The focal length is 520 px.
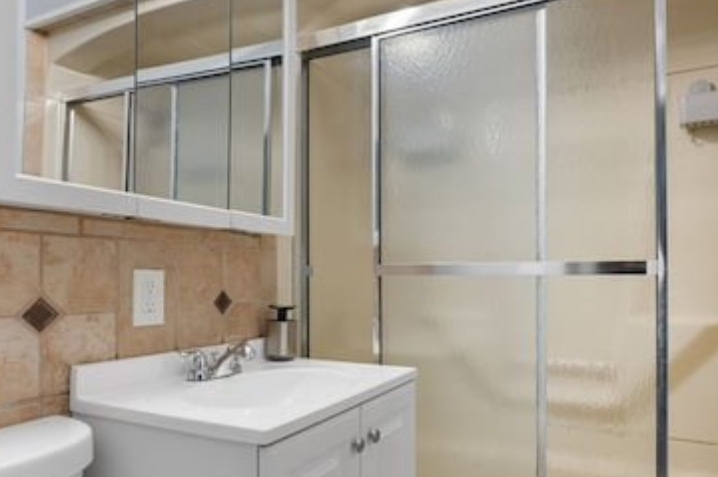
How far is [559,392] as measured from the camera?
157 centimetres

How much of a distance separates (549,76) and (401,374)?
0.98m

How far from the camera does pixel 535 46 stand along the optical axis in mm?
1573

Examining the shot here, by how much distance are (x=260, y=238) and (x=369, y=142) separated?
1.66 ft

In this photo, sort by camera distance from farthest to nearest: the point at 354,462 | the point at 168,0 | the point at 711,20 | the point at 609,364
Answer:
1. the point at 711,20
2. the point at 609,364
3. the point at 168,0
4. the point at 354,462

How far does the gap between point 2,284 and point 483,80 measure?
136 cm

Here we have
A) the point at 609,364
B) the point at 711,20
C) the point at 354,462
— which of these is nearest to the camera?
the point at 354,462

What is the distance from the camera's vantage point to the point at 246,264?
5.16 ft

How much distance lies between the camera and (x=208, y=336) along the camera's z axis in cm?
142

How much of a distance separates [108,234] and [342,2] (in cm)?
128

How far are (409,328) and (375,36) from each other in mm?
963

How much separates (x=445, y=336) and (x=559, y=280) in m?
0.41

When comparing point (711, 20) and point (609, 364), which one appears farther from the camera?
point (711, 20)

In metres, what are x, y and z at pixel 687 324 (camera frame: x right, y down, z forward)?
(1.24, 0.33, 1.88)

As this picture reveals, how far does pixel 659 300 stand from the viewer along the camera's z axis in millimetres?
1344

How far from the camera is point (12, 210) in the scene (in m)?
1.00

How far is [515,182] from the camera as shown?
5.28 feet

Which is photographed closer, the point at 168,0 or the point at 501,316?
the point at 168,0

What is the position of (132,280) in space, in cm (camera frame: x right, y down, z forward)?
(-51, 10, 121)

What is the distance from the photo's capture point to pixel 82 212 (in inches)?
41.0

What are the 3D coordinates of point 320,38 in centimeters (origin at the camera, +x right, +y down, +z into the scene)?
(-12, -66, 184)

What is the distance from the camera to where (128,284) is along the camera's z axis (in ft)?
3.95

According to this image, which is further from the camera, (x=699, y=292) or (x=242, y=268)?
(x=699, y=292)
